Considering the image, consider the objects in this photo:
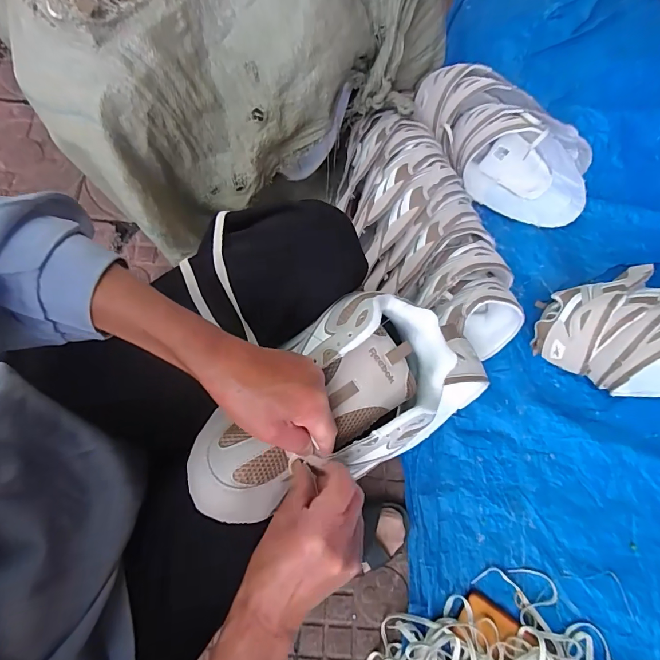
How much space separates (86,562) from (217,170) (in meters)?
0.563

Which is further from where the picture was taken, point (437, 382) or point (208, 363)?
point (437, 382)

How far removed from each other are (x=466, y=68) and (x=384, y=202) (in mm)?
295

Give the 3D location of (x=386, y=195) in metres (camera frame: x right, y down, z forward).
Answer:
(0.094, -0.223, 0.673)

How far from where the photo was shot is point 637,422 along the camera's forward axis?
2.162 feet

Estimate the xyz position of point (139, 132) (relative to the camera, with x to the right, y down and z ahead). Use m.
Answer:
(-0.264, -0.275, 0.576)

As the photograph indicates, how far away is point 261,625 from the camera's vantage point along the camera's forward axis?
0.266m

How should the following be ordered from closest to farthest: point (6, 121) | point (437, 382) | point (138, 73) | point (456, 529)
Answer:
point (437, 382), point (138, 73), point (456, 529), point (6, 121)

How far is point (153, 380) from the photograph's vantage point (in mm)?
440

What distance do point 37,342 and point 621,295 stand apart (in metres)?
0.703

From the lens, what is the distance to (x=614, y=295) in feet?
1.887

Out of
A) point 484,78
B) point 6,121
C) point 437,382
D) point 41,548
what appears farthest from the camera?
point 6,121

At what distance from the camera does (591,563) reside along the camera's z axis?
58.8 centimetres

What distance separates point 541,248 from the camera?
0.771 meters

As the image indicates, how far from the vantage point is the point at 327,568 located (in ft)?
0.845

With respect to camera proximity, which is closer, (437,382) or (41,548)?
(41,548)

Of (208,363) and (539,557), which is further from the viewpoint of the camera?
(539,557)

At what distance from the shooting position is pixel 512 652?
54.5 centimetres

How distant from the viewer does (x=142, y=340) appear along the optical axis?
0.263 metres

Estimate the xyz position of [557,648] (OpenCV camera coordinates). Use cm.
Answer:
(31.2, 43.5, 54.3)

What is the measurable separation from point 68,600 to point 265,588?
13.4 cm

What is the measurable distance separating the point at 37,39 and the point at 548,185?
0.827 metres

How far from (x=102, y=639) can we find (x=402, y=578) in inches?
17.80
